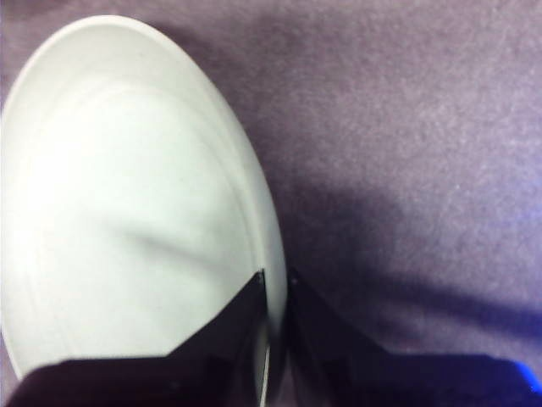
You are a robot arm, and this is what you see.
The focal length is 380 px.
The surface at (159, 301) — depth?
Maybe 172 mm.
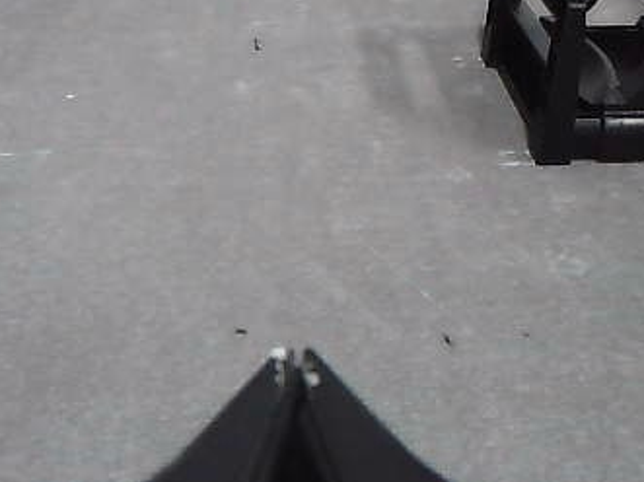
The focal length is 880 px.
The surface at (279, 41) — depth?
Maybe 531 mm.
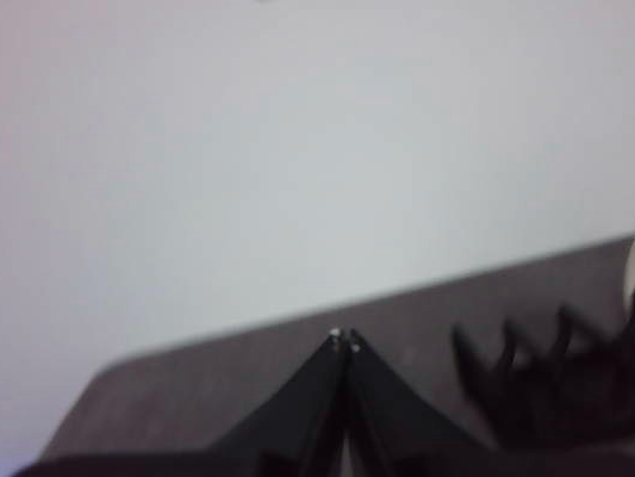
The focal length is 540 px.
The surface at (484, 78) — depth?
Maybe 764 mm.
